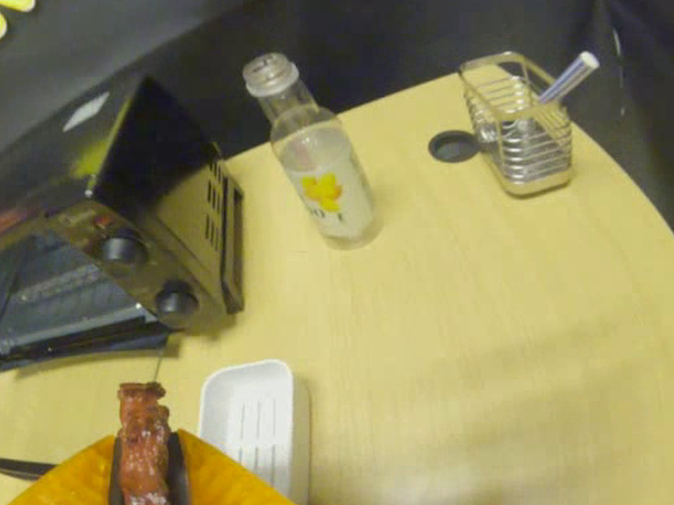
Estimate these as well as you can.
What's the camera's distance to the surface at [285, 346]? 14 inches
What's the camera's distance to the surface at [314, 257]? 16 inches
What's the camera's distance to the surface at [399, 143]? 19 inches
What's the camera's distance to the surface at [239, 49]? 21 inches
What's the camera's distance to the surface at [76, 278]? 17 inches
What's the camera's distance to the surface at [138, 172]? 12 inches
